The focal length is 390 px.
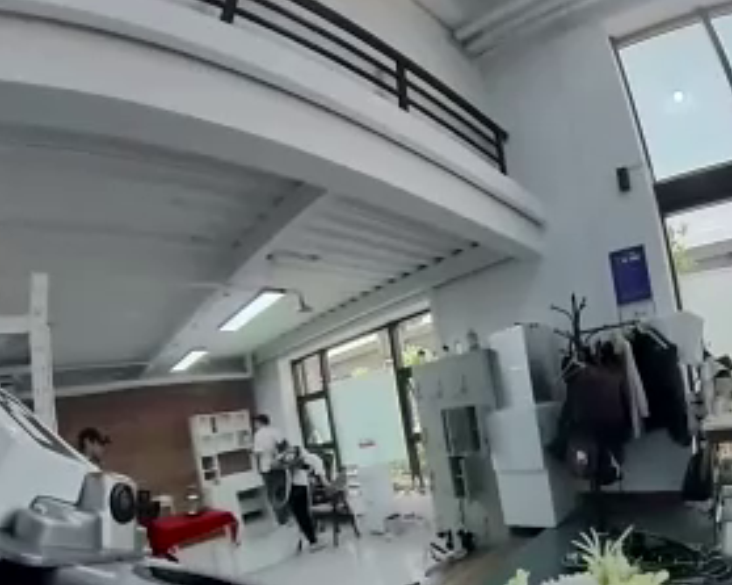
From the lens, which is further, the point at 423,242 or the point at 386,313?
the point at 386,313

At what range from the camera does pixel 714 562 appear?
1079 mm

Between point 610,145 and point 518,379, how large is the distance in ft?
7.05

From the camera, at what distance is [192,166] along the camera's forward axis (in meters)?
2.38

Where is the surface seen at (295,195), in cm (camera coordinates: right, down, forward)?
(-44.7, -60.3, 268.5)

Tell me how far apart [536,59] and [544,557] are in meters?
4.45

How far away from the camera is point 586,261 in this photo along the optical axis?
117.33 inches

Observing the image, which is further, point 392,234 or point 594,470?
point 392,234

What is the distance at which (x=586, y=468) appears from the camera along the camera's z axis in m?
2.00

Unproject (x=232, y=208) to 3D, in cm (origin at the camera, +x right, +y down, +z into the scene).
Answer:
(-89.5, -56.8, 287.1)

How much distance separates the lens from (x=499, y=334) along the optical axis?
315.1 centimetres

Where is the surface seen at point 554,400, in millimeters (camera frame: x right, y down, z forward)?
(1491, 827, 2867)

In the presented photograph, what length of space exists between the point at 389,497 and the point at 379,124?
150.67 inches

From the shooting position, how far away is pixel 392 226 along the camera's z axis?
337.7 centimetres

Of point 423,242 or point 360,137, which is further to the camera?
point 423,242

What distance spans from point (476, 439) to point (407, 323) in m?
2.04

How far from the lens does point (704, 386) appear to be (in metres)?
1.87

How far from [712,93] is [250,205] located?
145.63 inches

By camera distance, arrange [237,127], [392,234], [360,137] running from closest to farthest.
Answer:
1. [237,127]
2. [360,137]
3. [392,234]

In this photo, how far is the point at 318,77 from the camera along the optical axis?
201.0 centimetres

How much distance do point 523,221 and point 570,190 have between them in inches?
20.58

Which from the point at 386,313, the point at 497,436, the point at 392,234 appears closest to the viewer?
the point at 497,436

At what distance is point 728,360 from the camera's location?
193.1 centimetres
